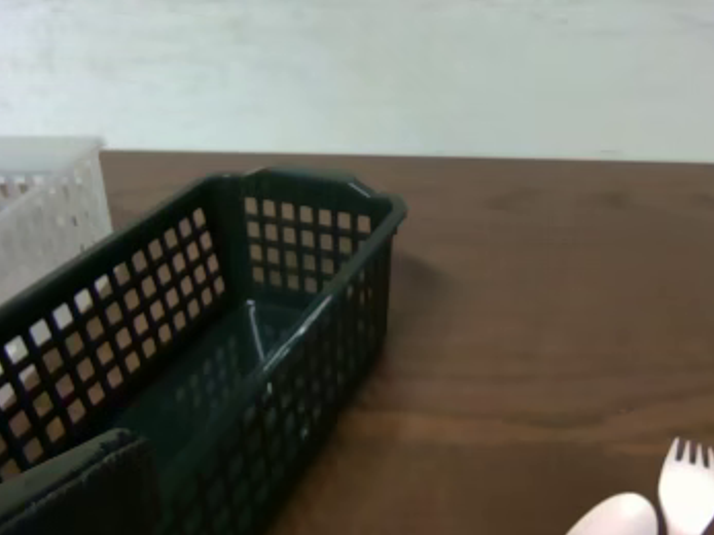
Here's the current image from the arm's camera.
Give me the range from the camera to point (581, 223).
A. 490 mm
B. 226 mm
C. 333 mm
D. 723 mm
A
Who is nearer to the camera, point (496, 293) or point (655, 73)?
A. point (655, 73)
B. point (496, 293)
B
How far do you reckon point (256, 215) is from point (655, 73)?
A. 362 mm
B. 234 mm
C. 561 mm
A
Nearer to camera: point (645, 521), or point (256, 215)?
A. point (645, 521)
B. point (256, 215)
A
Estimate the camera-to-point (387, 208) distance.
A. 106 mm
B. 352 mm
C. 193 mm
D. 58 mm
B
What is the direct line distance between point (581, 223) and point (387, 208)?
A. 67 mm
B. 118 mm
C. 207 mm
C
